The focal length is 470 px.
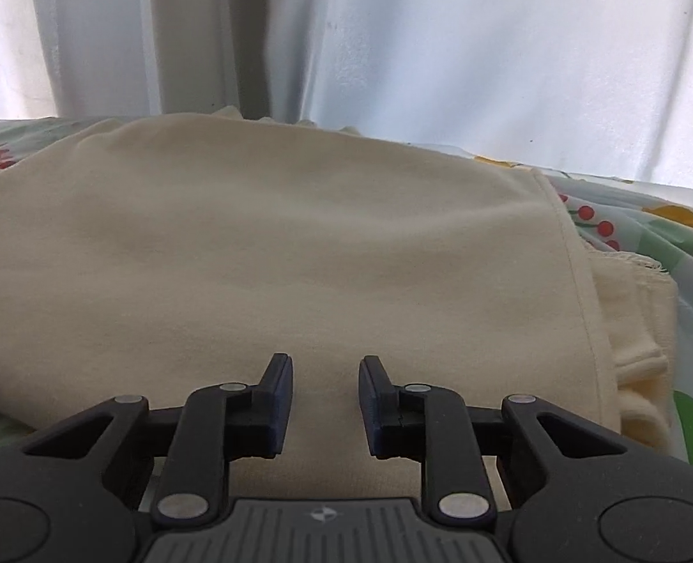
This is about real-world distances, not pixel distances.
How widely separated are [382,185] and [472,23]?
0.578 ft

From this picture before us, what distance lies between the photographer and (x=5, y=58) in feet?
1.353

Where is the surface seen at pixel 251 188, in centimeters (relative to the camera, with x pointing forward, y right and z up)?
(25.6, -5.2, 5.1)

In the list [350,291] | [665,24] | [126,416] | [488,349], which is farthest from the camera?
[665,24]

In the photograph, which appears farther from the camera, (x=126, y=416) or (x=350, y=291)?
(x=350, y=291)

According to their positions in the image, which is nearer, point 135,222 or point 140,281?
point 140,281

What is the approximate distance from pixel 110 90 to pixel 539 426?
48.0 centimetres

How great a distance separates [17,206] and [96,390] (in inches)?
5.87

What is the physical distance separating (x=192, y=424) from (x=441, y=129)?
39.1 cm

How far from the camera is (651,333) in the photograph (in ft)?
0.619

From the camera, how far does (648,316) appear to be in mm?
195

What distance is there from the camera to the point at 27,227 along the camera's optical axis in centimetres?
21.3

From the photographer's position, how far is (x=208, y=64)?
1.264 ft

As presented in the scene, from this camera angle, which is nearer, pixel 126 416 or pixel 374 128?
pixel 126 416

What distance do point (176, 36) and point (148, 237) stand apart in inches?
9.76

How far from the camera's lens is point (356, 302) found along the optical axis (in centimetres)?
20.0

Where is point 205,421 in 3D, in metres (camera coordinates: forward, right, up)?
(0.080, -0.025, -0.025)

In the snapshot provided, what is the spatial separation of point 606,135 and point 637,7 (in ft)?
0.408

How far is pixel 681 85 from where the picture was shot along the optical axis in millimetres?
321

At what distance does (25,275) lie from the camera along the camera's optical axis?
0.616 ft

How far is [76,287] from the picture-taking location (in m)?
0.184

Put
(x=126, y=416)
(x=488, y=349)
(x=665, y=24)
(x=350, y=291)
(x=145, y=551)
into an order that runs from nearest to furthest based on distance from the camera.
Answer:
(x=145, y=551) < (x=126, y=416) < (x=488, y=349) < (x=350, y=291) < (x=665, y=24)

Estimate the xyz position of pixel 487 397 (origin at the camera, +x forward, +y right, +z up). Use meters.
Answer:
(0.158, 0.049, -0.041)
